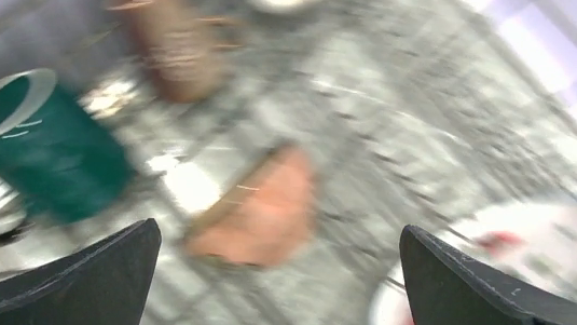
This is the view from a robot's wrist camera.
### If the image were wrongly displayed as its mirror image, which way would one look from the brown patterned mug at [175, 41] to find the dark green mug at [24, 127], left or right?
right

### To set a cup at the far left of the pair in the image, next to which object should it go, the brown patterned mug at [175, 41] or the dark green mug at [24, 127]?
the dark green mug

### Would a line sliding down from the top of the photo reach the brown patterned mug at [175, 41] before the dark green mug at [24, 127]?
yes

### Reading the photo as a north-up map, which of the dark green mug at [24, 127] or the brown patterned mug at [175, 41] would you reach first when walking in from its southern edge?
the dark green mug

